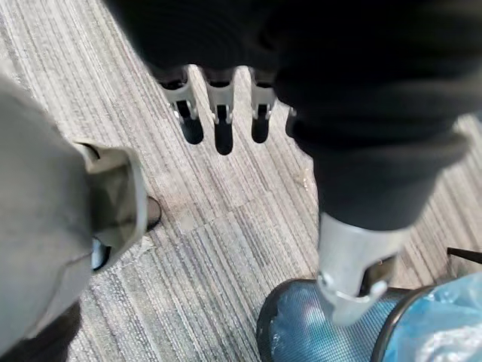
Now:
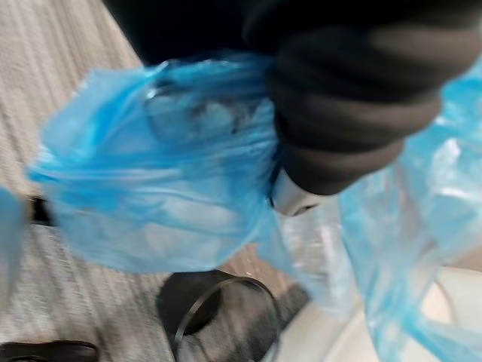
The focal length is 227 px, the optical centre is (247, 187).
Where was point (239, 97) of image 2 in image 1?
out of view
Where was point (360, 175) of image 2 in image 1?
on the gripper
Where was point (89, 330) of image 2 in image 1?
out of view
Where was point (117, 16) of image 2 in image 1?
on the gripper
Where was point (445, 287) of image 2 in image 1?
out of view
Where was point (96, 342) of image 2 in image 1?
out of view
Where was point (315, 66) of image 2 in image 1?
on the gripper
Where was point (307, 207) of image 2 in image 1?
on the gripper
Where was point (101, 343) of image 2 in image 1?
out of view
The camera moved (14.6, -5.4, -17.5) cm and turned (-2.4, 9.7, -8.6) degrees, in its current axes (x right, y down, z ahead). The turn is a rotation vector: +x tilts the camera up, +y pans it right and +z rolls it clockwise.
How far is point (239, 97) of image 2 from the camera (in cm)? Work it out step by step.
Same point in image 1: out of view, so can't triangulate
Depth by eye ~ 8.5 cm
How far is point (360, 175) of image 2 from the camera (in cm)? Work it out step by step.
Same point in image 1: it moves with the camera, so can't triangulate
Depth by eye ~ 6.2 cm
